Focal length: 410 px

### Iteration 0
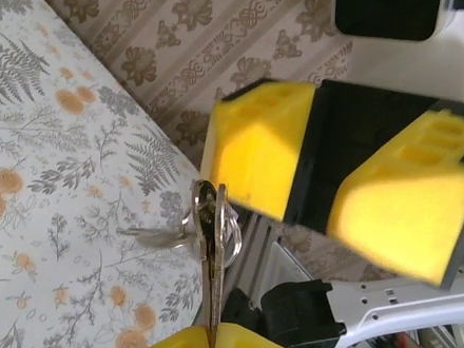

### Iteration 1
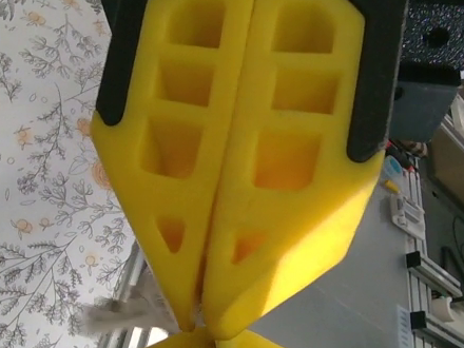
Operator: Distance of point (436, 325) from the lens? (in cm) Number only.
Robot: 73.8
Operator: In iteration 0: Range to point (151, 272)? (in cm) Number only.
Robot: 48.3
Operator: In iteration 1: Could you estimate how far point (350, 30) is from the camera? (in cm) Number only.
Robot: 7.3
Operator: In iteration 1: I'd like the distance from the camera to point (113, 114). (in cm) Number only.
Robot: 7.5
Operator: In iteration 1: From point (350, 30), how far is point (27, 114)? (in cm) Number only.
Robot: 39.0
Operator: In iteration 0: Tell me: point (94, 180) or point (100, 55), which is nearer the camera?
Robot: point (94, 180)
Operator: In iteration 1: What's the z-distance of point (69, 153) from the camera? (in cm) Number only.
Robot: 40.8
